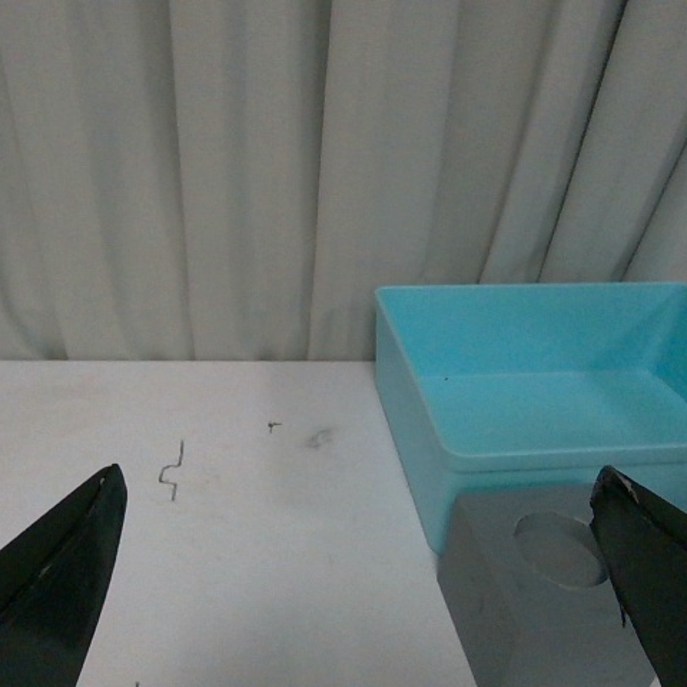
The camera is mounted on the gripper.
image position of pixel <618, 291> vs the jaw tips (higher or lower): Higher.
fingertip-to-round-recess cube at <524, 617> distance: 8.9 inches.
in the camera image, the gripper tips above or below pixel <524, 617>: Above.
